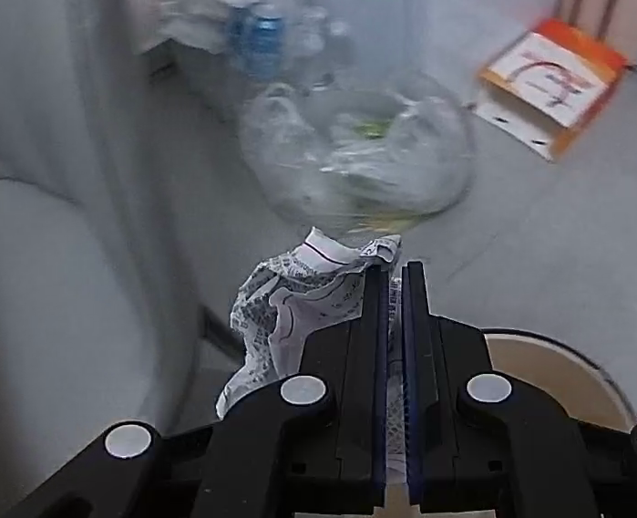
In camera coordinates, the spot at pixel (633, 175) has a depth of 958 mm.
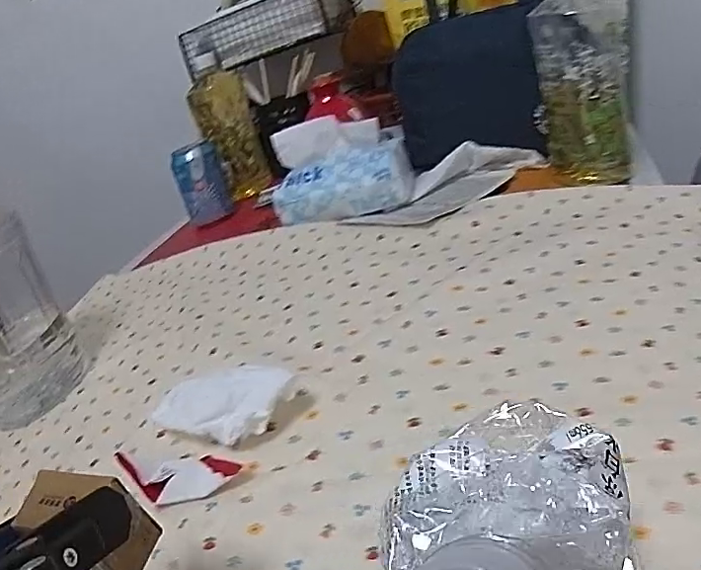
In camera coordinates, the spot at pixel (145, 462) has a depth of 360 mm.
